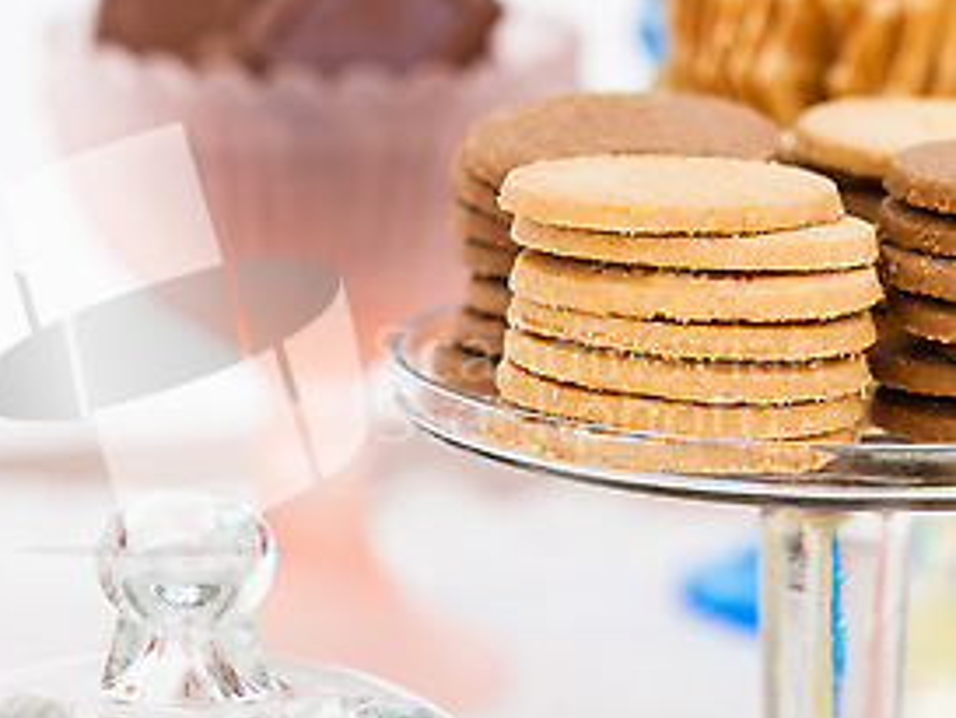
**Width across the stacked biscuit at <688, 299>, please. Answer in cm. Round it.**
Maybe 6cm.

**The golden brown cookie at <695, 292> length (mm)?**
Around 61mm, longest side.

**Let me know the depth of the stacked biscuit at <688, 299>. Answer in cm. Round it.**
64cm.

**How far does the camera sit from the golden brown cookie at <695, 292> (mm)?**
637mm or so.

